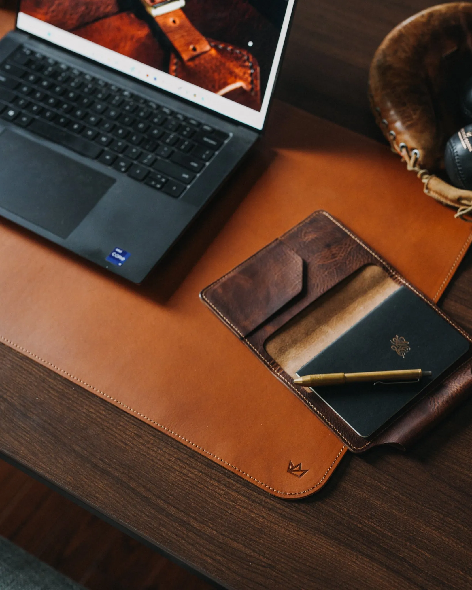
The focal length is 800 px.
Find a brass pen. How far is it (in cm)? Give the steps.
Position in the image: (360, 377)
Edges: (293, 380), (430, 373)
Span in pixels = √((430 − 293)² + (380 − 373)²) = 137 px
Physical span ≈ 13.7 cm
Depth = focal length × physical span ÷ span in pixels = 800 × 13.7 ÷ 137 = 80.0 cm
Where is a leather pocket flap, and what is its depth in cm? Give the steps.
Position in the image: (258, 287)
Edges: (220, 314), (299, 256)
Span in pixels = √((299 − 220)² + (314 − 256)²) = 98 px
Physical span ≈ 10.6 cm
Depth = focal length × physical span ÷ span in pixels = 800 × 10.6 ÷ 98 = 86.5 cm
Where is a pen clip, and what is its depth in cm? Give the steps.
Position in the image: (395, 382)
Edges: (373, 383), (419, 380)
Span in pixels = √((419 − 373)² + (383 − 380)²) = 46 px
Physical span ≈ 4.6 cm
Depth = focal length × physical span ÷ span in pixels = 800 × 4.6 ÷ 46 = 80.0 cm
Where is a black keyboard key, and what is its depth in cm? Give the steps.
Position in the image: (65, 139)
Edges: (31, 124), (100, 153)
Span in pixels = √((100 − 31)² + (153 − 124)²) = 75 px
Physical span ≈ 8.8 cm
Depth = focal length × physical span ÷ span in pixels = 800 × 8.8 ÷ 75 = 93.9 cm
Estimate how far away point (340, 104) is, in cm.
102.9
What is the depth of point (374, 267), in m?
0.880
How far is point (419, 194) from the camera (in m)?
0.943
